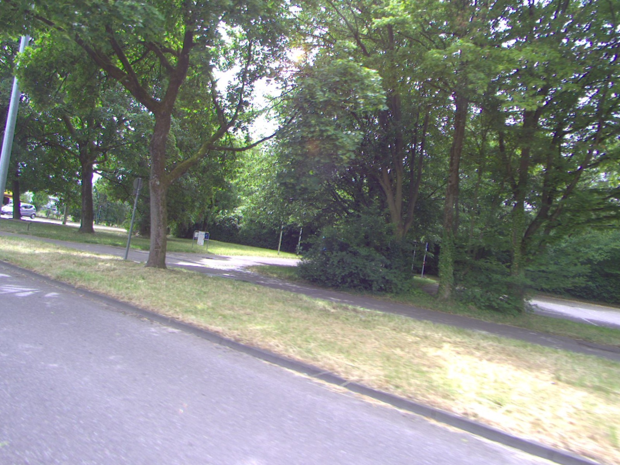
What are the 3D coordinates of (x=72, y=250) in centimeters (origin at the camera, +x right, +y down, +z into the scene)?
(-865, 63, 1379)

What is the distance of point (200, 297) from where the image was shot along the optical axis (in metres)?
7.91

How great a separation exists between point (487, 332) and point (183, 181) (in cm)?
2584

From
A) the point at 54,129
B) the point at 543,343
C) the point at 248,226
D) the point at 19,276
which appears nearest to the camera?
the point at 19,276

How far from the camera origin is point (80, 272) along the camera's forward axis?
28.2 feet

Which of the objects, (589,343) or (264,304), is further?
(589,343)

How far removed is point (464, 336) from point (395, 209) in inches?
313

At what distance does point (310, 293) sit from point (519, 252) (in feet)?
24.0

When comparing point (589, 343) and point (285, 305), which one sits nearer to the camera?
point (285, 305)

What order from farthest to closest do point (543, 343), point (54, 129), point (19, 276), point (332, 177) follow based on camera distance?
point (54, 129) → point (332, 177) → point (543, 343) → point (19, 276)

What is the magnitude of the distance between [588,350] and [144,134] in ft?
63.1

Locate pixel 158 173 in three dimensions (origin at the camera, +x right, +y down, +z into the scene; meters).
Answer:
(-4.27, -1.60, 10.73)

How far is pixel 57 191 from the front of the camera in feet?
107

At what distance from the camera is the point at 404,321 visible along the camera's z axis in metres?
8.67

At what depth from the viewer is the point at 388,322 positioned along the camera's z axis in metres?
8.15

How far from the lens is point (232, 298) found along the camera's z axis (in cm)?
827

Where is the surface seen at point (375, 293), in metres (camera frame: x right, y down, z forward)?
(2.40, 2.17, 13.99)

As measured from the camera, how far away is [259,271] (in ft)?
57.0

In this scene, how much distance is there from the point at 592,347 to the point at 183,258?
52.2ft

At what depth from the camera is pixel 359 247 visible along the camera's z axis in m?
14.3

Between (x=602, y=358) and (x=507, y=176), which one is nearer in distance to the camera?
(x=602, y=358)

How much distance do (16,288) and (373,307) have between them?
327 inches

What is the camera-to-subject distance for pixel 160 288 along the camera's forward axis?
8.08 m
